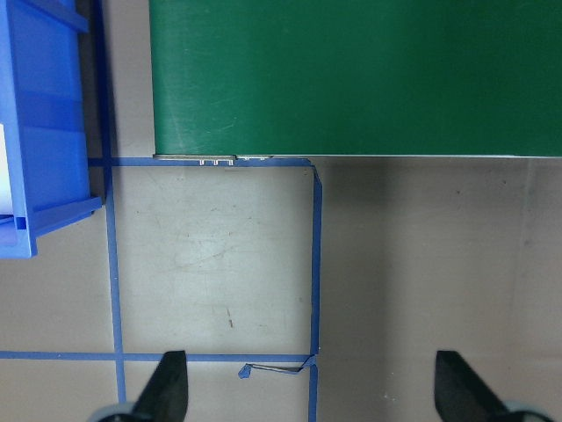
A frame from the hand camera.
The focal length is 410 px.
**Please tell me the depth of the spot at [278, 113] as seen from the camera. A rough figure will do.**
Roughly 15 inches from the viewpoint.

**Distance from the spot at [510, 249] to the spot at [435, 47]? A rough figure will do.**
Estimated: 10 inches.

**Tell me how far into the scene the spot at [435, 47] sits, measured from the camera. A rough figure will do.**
15 inches or so.

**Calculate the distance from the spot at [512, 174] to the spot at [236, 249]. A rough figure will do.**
13 inches

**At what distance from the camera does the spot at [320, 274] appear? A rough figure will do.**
Close to 19 inches.

